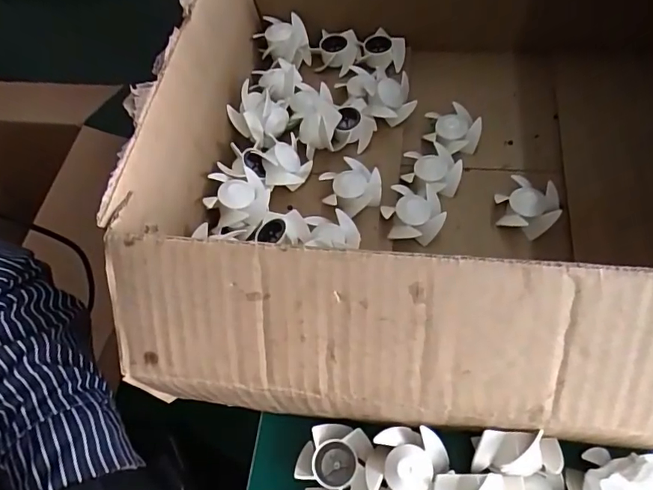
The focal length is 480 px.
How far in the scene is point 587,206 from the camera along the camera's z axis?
15.14 inches

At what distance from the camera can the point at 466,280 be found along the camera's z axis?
20.3 centimetres

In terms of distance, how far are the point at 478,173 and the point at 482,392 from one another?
7.75 inches

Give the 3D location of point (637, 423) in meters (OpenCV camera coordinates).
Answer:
(0.141, 0.081, 0.213)

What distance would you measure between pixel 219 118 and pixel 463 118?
0.614 ft

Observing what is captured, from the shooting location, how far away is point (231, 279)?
22.6 cm

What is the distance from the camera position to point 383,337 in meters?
0.220

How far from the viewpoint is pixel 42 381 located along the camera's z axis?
30.2 centimetres

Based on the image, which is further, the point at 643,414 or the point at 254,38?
the point at 254,38

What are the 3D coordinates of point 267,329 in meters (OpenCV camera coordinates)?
(-0.028, 0.040, 0.232)

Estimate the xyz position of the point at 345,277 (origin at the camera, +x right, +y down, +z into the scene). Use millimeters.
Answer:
(9, 14, 215)

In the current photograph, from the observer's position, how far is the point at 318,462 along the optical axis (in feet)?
0.879

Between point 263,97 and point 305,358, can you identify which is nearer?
point 305,358

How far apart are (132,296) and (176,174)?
0.096m

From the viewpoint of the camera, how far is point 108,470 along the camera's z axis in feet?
0.921

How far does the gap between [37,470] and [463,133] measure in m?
0.347

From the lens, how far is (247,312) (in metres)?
0.231

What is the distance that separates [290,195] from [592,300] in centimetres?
23.3

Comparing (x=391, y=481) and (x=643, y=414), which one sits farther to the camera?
(x=391, y=481)

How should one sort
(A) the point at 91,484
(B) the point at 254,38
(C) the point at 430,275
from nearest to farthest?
1. (C) the point at 430,275
2. (A) the point at 91,484
3. (B) the point at 254,38

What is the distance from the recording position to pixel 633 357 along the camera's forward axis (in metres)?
0.201

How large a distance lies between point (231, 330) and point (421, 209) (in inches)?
6.33

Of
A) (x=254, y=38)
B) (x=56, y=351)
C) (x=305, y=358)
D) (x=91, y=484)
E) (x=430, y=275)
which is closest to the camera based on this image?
(x=430, y=275)
